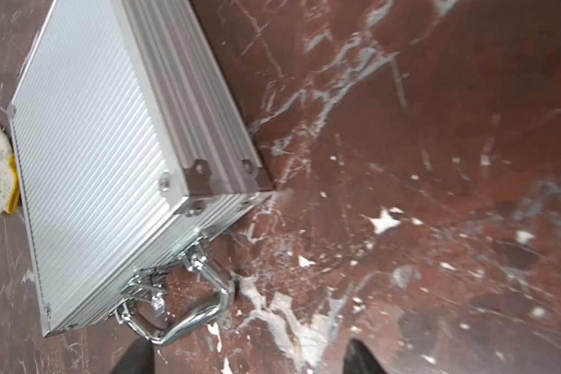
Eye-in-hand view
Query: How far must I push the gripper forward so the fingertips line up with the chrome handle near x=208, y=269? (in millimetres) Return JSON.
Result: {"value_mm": 108}
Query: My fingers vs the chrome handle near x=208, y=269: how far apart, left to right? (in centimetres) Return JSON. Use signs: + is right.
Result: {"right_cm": -2.2}
